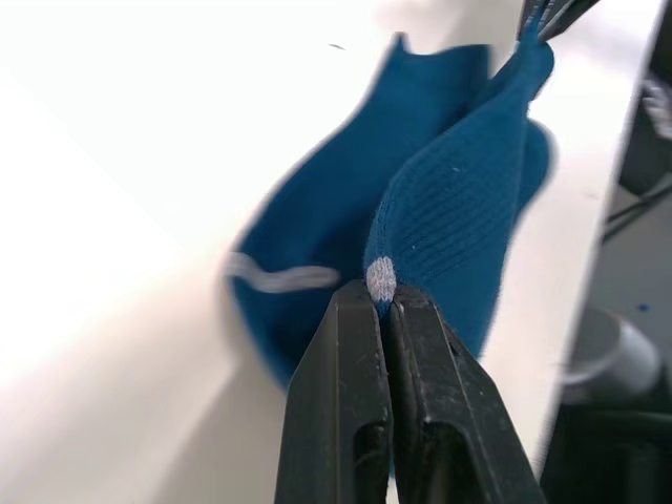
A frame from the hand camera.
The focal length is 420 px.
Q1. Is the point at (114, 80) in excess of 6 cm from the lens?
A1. Yes.

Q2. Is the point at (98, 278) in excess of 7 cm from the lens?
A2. Yes.

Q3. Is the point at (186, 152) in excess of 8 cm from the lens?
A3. Yes.

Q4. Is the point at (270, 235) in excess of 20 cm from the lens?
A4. No.

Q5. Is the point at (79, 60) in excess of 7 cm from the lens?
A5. Yes.

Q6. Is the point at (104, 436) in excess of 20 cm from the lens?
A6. No.

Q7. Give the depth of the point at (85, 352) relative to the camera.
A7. Approximately 10.5 cm.

